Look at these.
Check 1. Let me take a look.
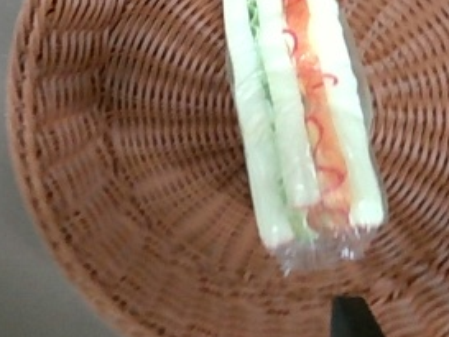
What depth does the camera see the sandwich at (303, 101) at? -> About 253 mm.
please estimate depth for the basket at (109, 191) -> About 359 mm.
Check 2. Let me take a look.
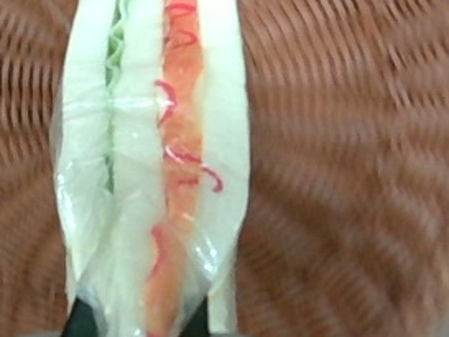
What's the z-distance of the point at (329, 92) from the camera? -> About 273 mm.
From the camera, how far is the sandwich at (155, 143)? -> About 148 mm.
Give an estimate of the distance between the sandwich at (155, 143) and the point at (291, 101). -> About 137 mm.
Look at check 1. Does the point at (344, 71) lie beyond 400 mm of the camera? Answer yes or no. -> No.
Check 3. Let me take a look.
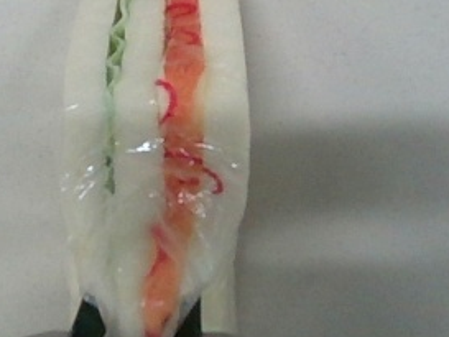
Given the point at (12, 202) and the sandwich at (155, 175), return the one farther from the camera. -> The point at (12, 202).
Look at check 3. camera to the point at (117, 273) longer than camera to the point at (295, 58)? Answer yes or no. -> No.
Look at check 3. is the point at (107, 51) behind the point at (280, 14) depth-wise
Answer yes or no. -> No.
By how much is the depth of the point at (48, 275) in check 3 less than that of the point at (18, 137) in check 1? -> 89 mm.
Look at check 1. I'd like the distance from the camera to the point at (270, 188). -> About 243 mm.
